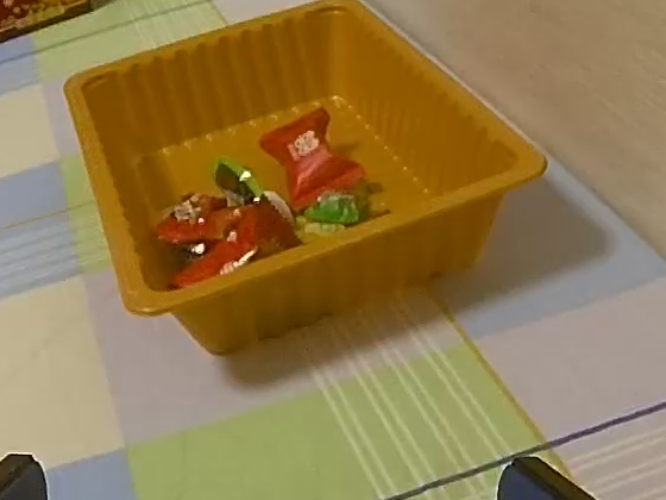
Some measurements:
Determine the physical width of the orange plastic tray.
21.3 cm
